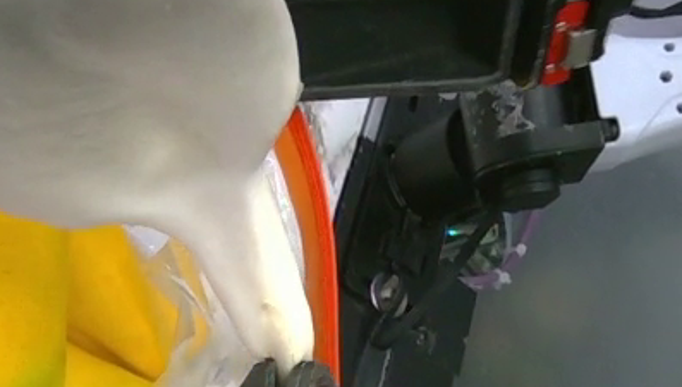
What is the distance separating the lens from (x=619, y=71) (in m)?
0.404

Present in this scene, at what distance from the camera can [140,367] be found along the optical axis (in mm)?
305

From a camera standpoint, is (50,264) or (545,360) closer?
(50,264)

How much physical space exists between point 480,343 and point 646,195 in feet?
0.992

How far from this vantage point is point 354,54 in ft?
0.576

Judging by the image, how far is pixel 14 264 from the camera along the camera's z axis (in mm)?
237

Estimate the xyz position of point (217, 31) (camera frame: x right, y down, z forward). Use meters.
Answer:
(-0.018, -0.024, 0.114)

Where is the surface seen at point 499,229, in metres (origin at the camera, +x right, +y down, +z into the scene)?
(0.117, 0.028, 0.555)

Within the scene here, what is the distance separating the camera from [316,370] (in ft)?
0.437

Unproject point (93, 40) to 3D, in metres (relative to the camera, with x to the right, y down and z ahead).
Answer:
(-0.036, -0.022, 0.111)

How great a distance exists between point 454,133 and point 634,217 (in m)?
0.321

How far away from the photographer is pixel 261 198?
0.442 feet

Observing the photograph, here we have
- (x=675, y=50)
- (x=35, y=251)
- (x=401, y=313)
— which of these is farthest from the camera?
(x=401, y=313)

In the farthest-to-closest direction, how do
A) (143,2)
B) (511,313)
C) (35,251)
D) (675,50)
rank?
(511,313) > (675,50) > (35,251) > (143,2)

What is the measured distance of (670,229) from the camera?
73.8 cm

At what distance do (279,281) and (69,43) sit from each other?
5.5 centimetres

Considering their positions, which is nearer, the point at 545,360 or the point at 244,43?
the point at 244,43

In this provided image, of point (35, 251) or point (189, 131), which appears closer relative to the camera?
point (189, 131)

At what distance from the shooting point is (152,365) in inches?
12.07

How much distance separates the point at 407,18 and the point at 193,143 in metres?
0.071

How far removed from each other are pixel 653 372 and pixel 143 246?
0.517 meters

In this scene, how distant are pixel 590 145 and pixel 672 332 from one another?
38.3 centimetres

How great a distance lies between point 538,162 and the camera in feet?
1.321
